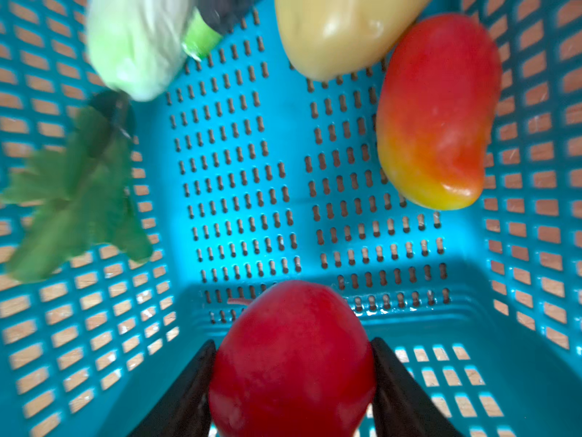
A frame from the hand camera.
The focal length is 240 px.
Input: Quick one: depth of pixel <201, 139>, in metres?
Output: 0.173 m
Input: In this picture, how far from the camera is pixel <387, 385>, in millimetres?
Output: 77 mm
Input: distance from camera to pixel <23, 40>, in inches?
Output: 4.6 in
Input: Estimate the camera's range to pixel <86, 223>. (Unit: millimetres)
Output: 122 mm
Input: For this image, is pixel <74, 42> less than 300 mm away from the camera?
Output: yes
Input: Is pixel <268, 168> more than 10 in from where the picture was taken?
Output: no
